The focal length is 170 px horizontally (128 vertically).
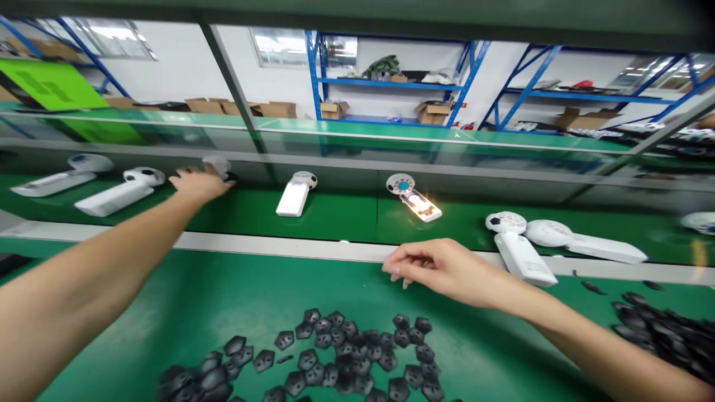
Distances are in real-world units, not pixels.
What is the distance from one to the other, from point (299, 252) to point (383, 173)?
390mm

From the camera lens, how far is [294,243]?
30.3cm

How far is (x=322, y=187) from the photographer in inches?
19.66

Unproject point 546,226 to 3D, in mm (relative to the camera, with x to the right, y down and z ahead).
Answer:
(337, 71, 319)

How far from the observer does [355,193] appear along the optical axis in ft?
1.530

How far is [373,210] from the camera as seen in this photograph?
0.404 metres

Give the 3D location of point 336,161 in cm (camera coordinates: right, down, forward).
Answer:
(-10.4, -19.0, 69.2)

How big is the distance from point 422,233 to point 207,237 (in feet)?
1.331

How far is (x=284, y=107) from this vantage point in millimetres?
2541

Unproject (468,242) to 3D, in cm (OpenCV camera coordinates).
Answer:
(22.3, 12.6, 36.9)

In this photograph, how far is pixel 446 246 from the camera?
7.57 inches

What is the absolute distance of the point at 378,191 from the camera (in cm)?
46.8

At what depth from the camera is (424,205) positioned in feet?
1.258

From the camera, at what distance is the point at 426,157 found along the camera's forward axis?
9.292ft

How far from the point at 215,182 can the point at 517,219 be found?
61.0 centimetres
